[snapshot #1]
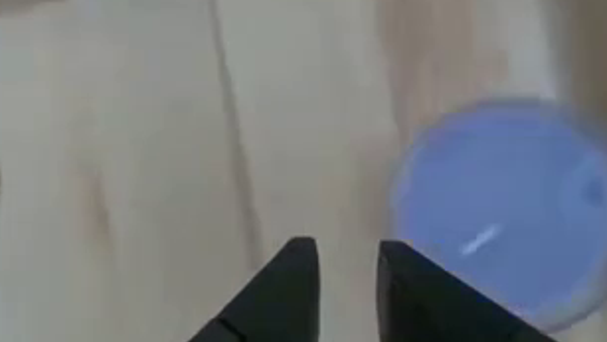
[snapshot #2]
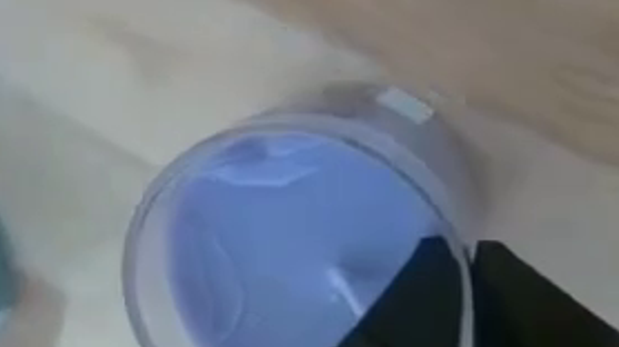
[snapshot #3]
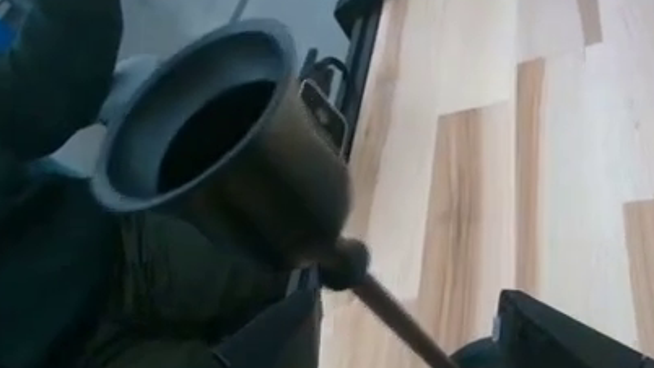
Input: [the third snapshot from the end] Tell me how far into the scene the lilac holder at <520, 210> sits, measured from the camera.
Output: 141mm.
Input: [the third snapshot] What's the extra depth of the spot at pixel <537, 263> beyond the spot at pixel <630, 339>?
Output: 35mm more distance.
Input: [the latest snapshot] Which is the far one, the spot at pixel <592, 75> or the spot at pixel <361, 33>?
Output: The spot at pixel <361, 33>.
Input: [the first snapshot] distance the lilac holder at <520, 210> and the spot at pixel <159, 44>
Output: Roughly 109mm.
